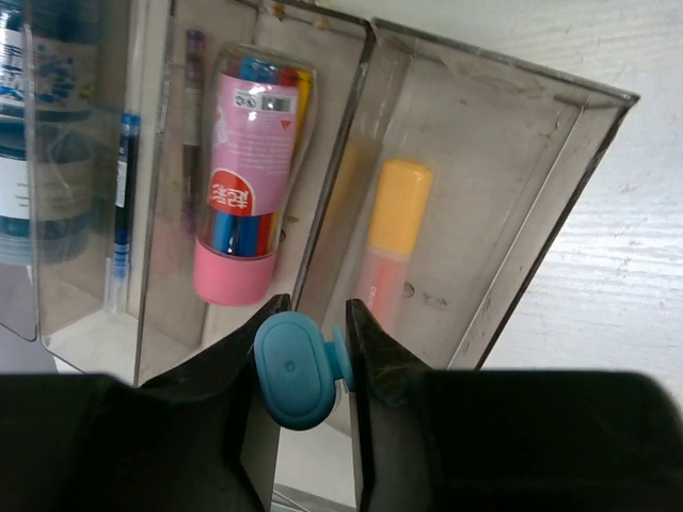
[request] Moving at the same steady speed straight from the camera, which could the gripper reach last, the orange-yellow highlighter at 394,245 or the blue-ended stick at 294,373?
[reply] The orange-yellow highlighter
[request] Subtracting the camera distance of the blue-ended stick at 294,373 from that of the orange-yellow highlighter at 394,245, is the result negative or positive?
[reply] Positive
